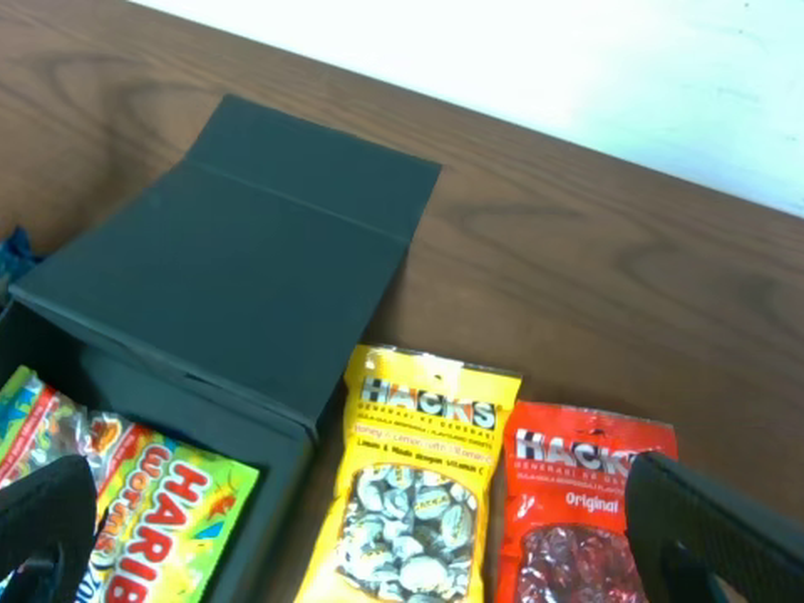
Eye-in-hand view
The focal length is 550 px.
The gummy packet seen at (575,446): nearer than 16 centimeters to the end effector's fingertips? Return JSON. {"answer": false}
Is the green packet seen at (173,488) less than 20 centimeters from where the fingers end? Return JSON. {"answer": false}
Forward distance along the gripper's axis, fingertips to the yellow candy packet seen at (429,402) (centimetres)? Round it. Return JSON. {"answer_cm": 22}
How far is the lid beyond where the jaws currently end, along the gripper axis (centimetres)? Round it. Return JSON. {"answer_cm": 26}
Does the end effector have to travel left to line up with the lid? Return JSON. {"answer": true}
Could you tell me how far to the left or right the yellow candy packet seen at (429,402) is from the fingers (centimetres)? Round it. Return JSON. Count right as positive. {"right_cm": 5}
